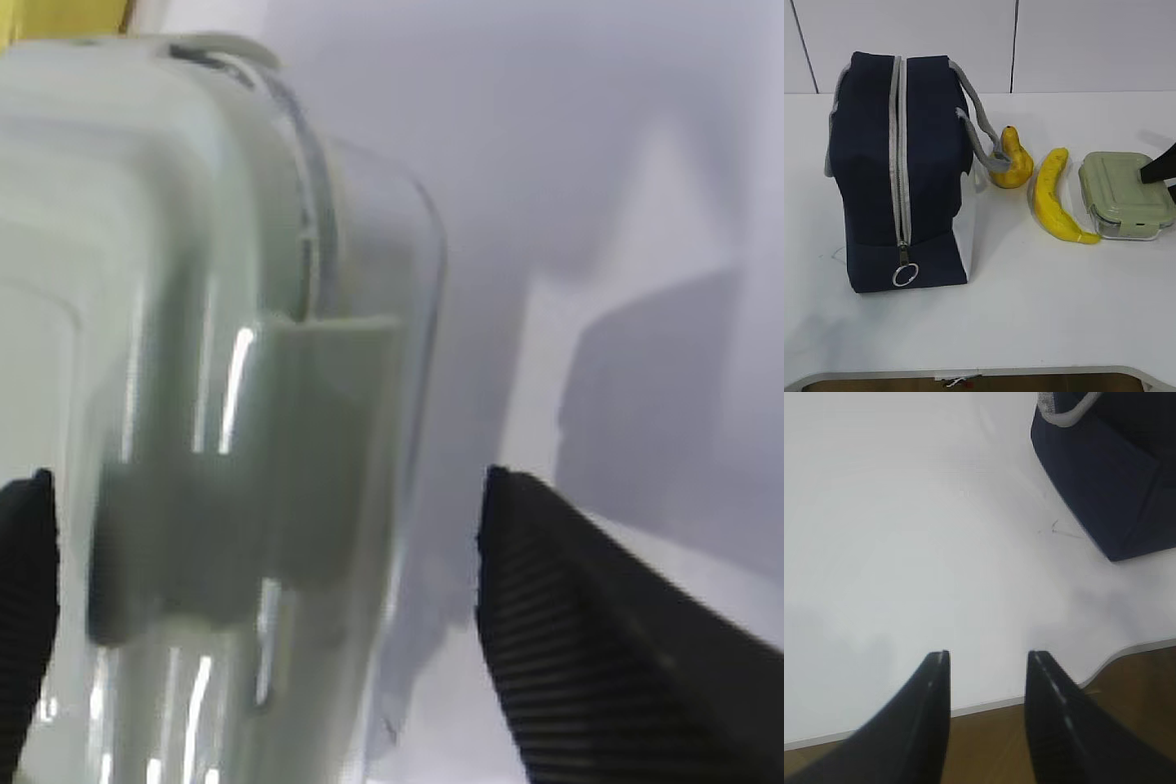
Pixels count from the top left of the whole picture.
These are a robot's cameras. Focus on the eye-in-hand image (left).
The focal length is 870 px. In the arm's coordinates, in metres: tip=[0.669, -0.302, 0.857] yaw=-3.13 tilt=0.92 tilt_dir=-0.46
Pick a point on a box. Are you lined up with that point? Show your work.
Box: pixel (181, 399)
Going straight down, the gripper lands at: (263, 528)
Gap right in the picture: about -0.001 m
Gap up in the picture: about 0.019 m
Picture right, in the arm's axes = (cos(yaw), sin(yaw)) = (cos(-3.13), sin(-3.13)) = (-1.000, -0.012)
Picture up, in the arm's axes = (-sin(yaw), cos(yaw)) = (0.012, -1.000)
Move = gap right * picture right + gap up * picture up = -0.001 * (-1.000, -0.012) + 0.019 * (0.012, -1.000) = (0.001, -0.019) m
New position = tip + move = (0.669, -0.302) + (0.001, -0.019) = (0.670, -0.321) m
Distance to move = sqrt(0.001^2 + (-0.019)^2) = 0.019 m
Lined up (within 0.02 m)? 0.019 < 0.02, so yes
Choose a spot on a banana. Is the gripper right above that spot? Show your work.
Banana: pixel (39, 7)
Going straight down, the gripper lands at: (263, 528)
Gap right in the picture: about -0.097 m
Gap up in the picture: about 0.098 m
Picture right, in the arm's axes = (cos(yaw), sin(yaw)) = (cos(-3.13), sin(-3.13)) = (-1.000, -0.012)
Picture up, in the arm's axes = (-sin(yaw), cos(yaw)) = (0.012, -1.000)
Move = gap right * picture right + gap up * picture up = -0.097 * (-1.000, -0.012) + 0.098 * (0.012, -1.000) = (0.098, -0.097) m
New position = tip + move = (0.669, -0.302) + (0.098, -0.097) = (0.767, -0.399) m
Distance to move = sqrt(0.098^2 + (-0.097)^2) = 0.138 m
Lined up (within 0.02 m)? 0.138 >= 0.02, so no
